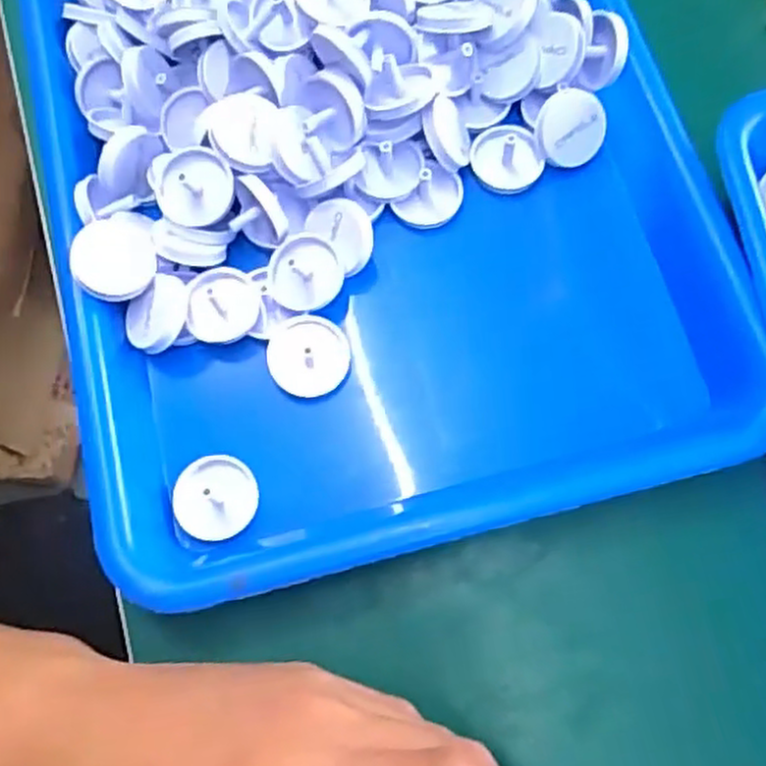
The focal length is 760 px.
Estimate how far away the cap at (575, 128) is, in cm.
32.2
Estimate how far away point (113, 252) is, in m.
0.290
